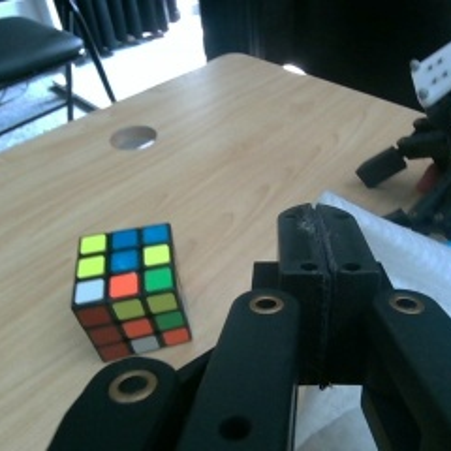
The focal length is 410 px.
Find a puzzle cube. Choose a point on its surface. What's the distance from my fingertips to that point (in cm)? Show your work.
Where the fingertips would meet: at (309, 252), depth ≈ 11.4 cm
Puzzle cube: at (128, 312), depth ≈ 22.5 cm
Forward = object depth - fingertip depth = 22.5 - 11.4 = 11.1 cm
Right of the fingertips ≈ -9.0 cm
Down from the fingertips ≈ 4.1 cm
Distance = sqrt(forward^2 + right^2 + down^2) = sqrt(11.1^2 + (-9.0)^2 + 4.1^2) = 14.9 cm
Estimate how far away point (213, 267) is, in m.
0.307
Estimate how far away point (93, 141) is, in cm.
43.3
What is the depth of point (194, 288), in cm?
29.3
